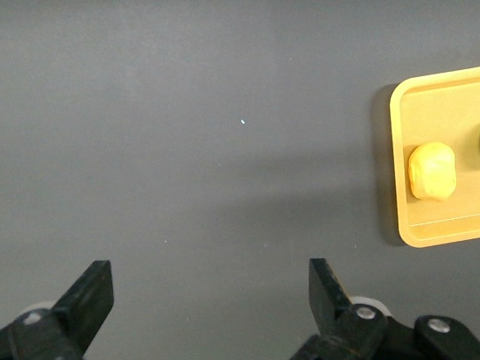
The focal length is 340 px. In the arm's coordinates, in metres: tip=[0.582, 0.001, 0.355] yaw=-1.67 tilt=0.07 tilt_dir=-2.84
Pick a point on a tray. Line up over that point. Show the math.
Tray: pixel (400, 203)
Where the gripper would land: (220, 159)
Error right in the image ≈ 0.276 m
Error up in the image ≈ -0.072 m
Image right, in the arm's axes = (cos(yaw), sin(yaw)) = (cos(-1.67), sin(-1.67)) = (-0.099, -0.995)
Image up, in the arm's axes = (-sin(yaw), cos(yaw)) = (0.995, -0.099)
Move = error right · image right + error up · image up = 0.276 · (-0.099, -0.995) + (-0.072) · (0.995, -0.099) = (-0.099, -0.267) m
Goal = tip + move = (0.582, 0.001) + (-0.099, -0.267) = (0.483, -0.266) m
Length of the move = √((-0.099)² + (-0.267)²) = 0.285 m
Lined up to begin with (within 0.02 m)? 0.285 ≥ 0.02, so no
